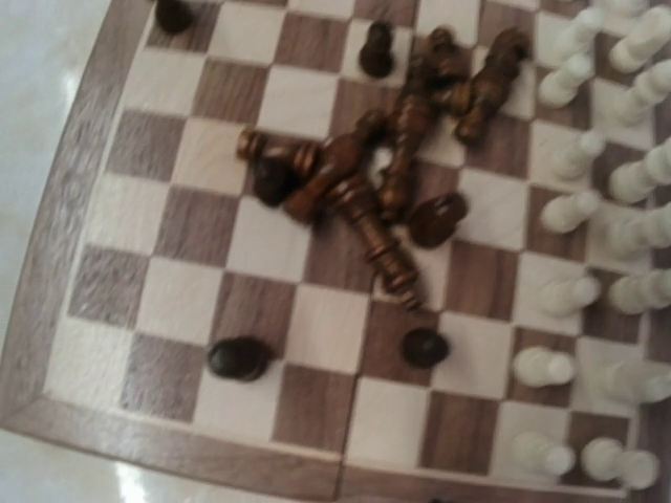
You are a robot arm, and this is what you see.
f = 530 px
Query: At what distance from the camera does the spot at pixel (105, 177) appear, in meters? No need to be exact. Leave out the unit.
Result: 0.21
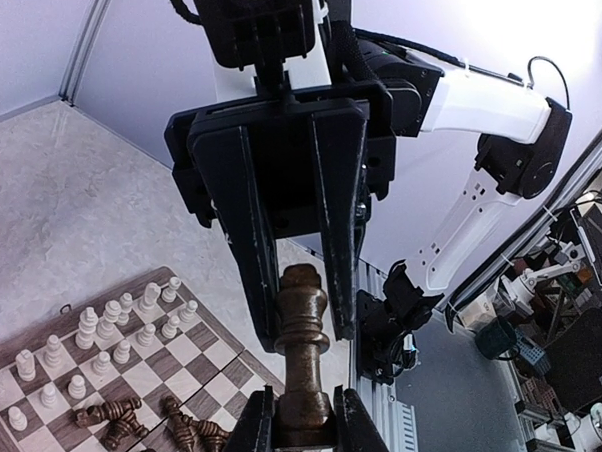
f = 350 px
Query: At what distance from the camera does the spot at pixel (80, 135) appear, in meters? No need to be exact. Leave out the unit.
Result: 0.54
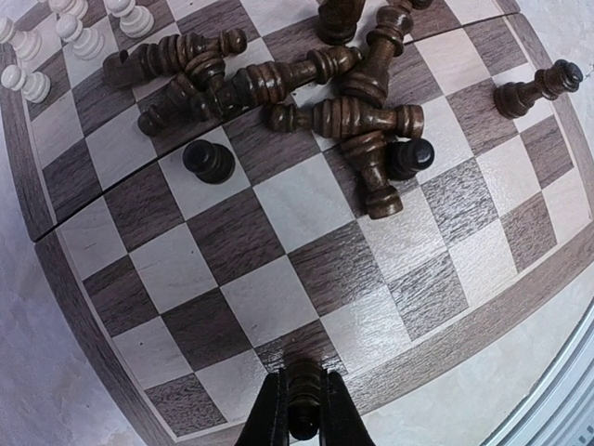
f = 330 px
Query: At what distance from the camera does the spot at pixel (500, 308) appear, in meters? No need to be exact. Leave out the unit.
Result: 0.13
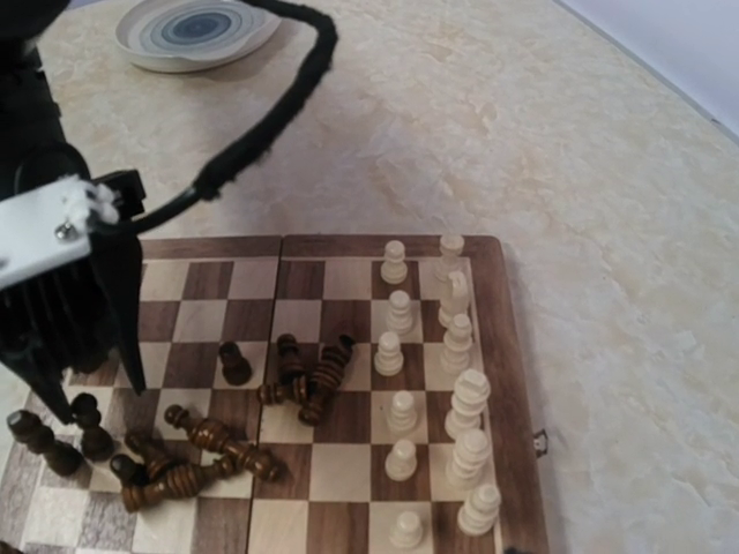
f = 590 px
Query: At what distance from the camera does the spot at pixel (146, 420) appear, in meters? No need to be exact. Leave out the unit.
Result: 0.31
